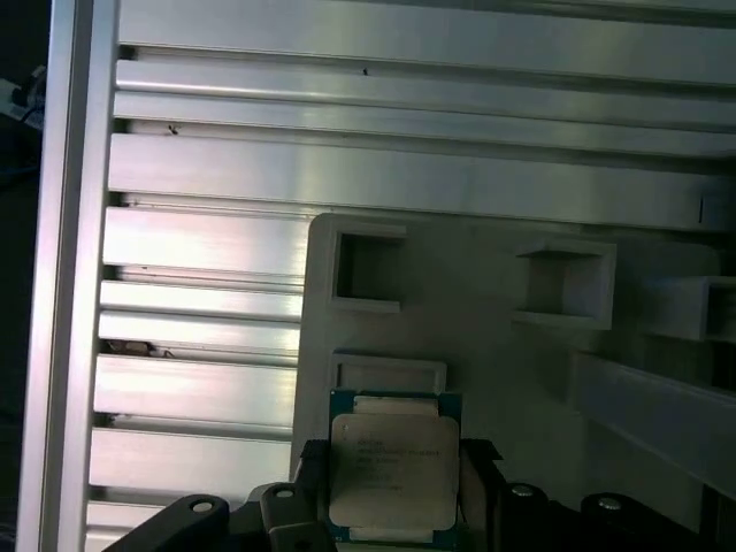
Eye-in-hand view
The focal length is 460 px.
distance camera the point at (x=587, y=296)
21.1 centimeters
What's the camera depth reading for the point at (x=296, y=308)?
24.2 centimeters
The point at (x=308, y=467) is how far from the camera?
13.6 centimeters
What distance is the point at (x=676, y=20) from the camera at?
24.5 centimeters
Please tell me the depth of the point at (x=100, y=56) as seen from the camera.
24.2 centimeters
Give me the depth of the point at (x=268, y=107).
24.3 centimeters
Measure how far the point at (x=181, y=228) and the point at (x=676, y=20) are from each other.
29.1 centimeters
